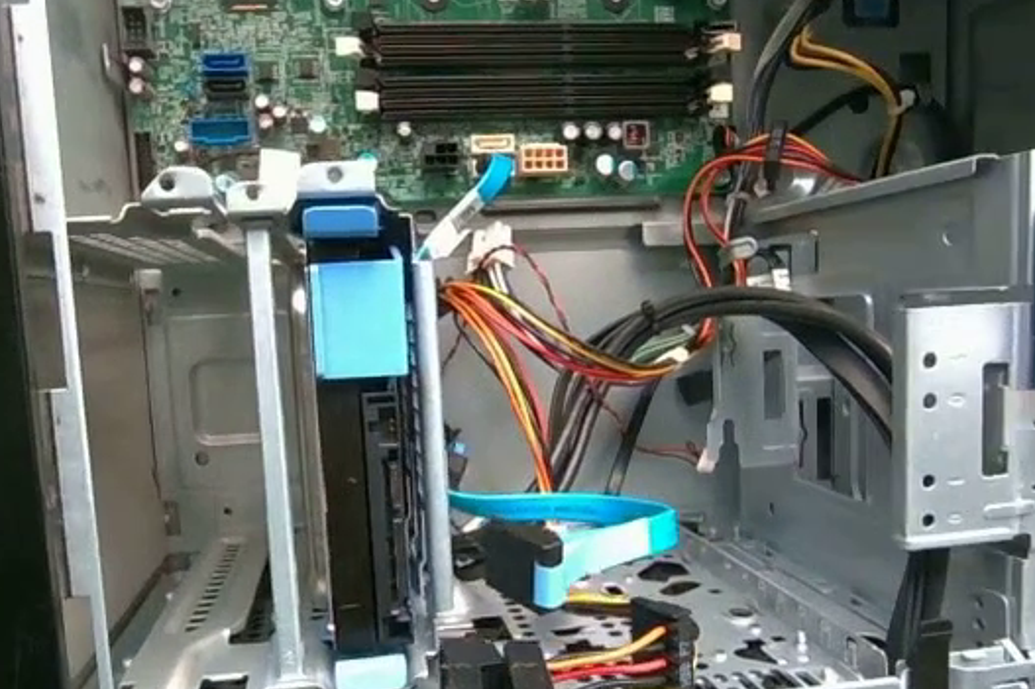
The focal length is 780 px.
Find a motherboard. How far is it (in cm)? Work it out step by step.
Location: (429, 42)
Edges: (124, 55), (717, 55)
Apparent size = 717 - 124 = 593 px
Real size ≈ 23.4 cm
Distance = focal length × real size / apparent size = 780 × 23.4 / 593 = 30.8 cm
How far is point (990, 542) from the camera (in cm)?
20.8
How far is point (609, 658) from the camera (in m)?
0.185
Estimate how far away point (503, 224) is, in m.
0.330
